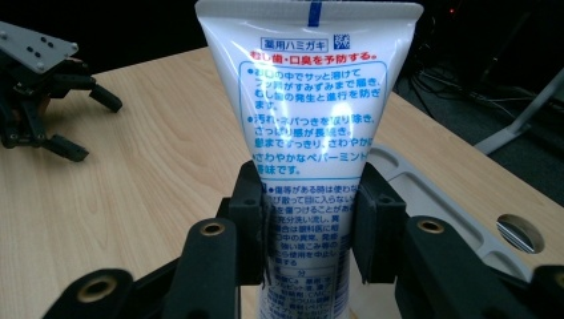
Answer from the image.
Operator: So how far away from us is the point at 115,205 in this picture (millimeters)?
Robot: approx. 317 millimeters
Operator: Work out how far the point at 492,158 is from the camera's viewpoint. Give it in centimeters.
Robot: approx. 140.2 centimeters
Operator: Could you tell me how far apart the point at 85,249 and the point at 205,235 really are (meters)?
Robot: approx. 0.290 meters
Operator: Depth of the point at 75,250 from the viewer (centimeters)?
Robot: approx. 28.1 centimeters
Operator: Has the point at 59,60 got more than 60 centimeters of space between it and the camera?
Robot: nope
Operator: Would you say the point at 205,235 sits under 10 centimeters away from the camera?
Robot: yep
